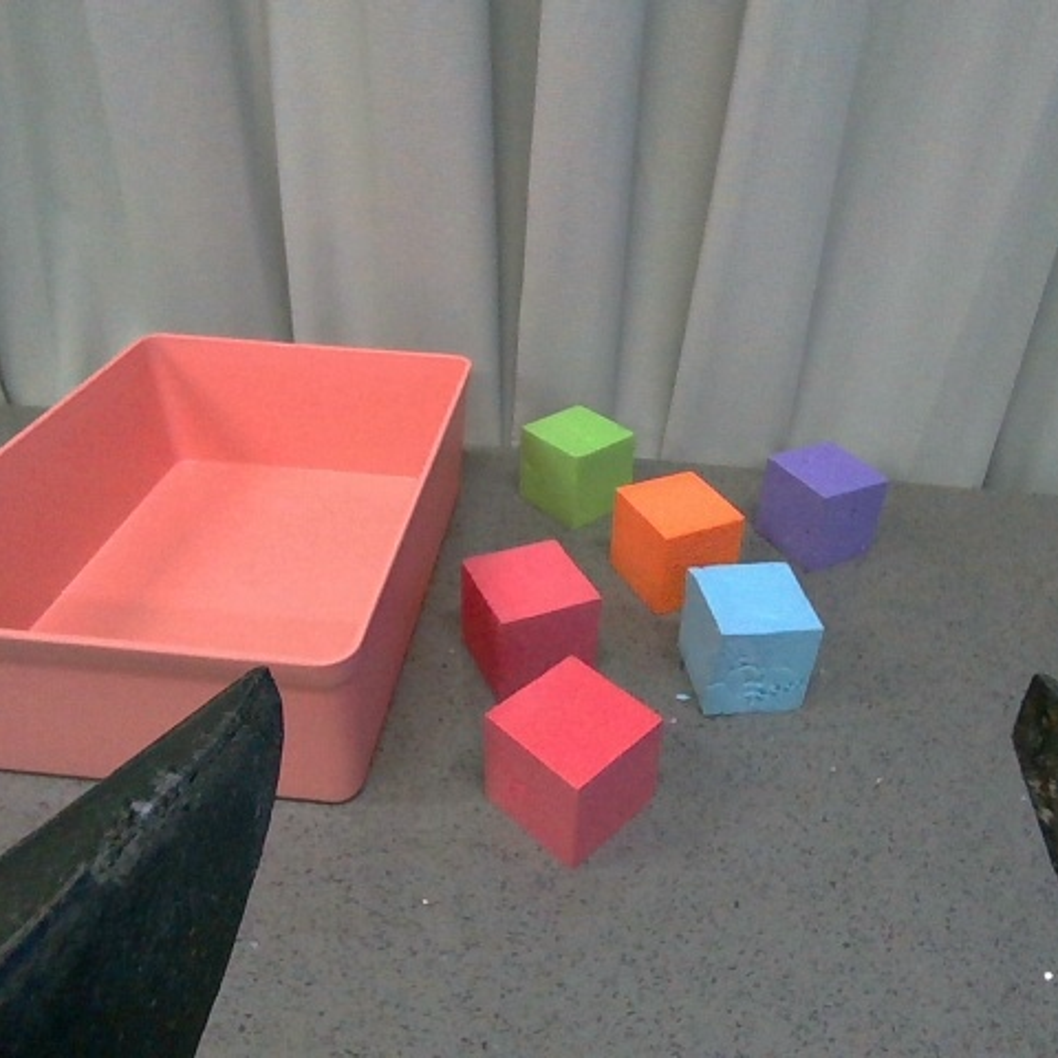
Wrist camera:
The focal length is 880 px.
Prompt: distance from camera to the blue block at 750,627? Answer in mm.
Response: Its depth is about 461 millimeters.

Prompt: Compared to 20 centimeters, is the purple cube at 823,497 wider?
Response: no

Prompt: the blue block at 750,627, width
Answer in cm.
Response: About 8.1 centimeters.

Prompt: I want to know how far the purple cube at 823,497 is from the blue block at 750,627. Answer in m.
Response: Looks like 0.155 meters.

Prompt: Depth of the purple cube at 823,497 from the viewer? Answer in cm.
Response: 57.6 centimeters or so.

